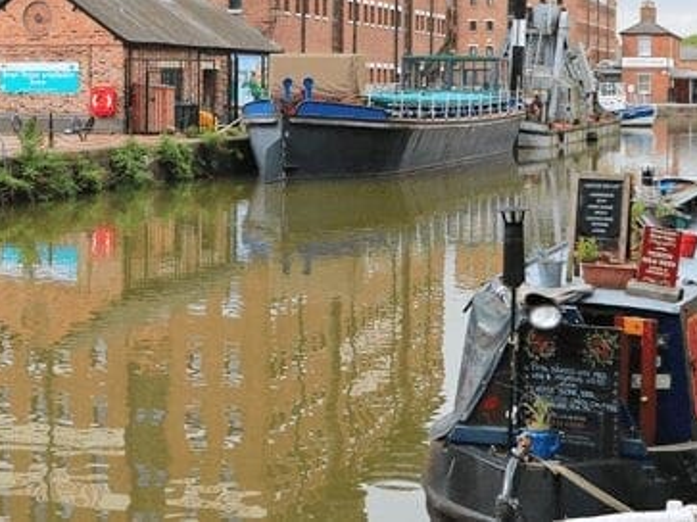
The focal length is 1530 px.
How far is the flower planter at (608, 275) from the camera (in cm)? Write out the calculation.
Endpoints: (580, 273), (633, 277)
Actual size ≈ 32.2 cm
Size in pixels = √((633 − 580)² + (277 − 273)²) = 53 px
Distance = focal length × actual size ÷ size in pixels = 1530 × 32.2 ÷ 53 = 929.5 cm
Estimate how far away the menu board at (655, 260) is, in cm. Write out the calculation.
Endpoints: (657, 226), (657, 286)
Actual size ≈ 36.9 cm
Size in pixels = 286 − 226 = 60 px
Distance = focal length × actual size ÷ size in pixels = 1530 × 36.9 ÷ 60 = 941.0 cm
